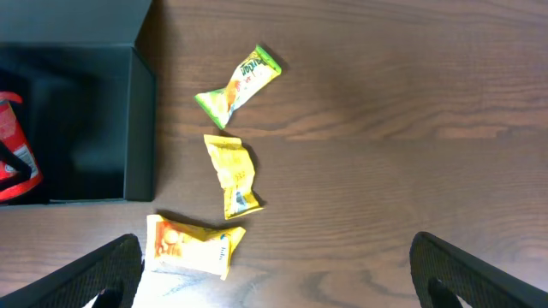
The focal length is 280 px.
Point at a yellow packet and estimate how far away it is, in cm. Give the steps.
Pixel: (229, 154)
Edges: (224, 137), (244, 213)
Size in the image = sqrt((244 - 224)^2 + (213 - 137)^2) = 79 px
Actual size ≈ 10.5 cm
Depth = focal length * actual size / size in the image = 280 * 10.5 / 79 = 37.2 cm
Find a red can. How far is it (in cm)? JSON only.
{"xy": [14, 141], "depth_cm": 28.9}
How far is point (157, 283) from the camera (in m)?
0.351
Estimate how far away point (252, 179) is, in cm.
36.6
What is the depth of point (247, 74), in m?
0.377
